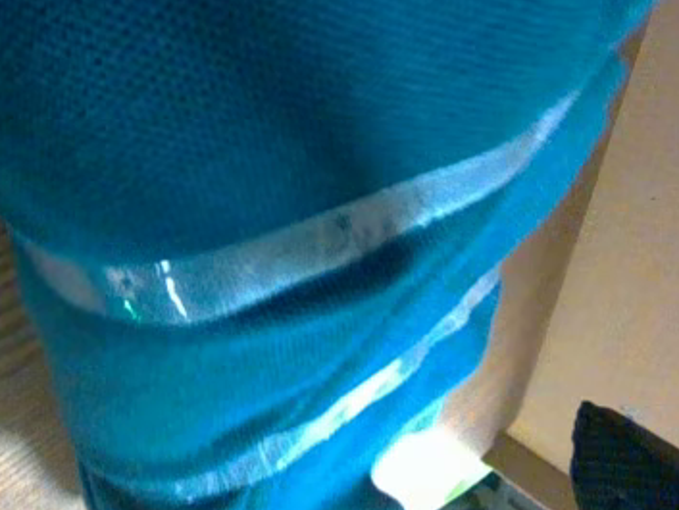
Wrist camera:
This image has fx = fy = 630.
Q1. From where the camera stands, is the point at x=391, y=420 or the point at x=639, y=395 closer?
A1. The point at x=391, y=420.

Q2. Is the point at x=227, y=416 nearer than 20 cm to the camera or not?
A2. Yes.

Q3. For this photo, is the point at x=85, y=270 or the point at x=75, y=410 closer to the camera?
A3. The point at x=85, y=270.

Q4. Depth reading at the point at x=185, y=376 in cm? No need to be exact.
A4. About 9 cm.

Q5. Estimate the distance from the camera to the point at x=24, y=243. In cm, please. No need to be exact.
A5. About 8 cm.

